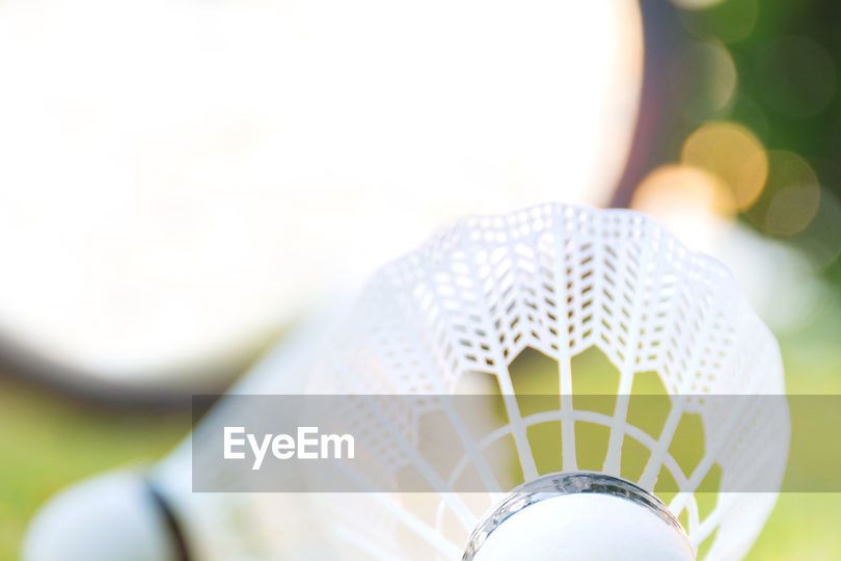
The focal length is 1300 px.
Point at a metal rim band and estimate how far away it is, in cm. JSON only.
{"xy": [552, 492], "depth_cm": 15.6}
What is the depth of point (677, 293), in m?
0.173
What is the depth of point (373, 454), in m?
0.181
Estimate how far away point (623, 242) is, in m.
0.176
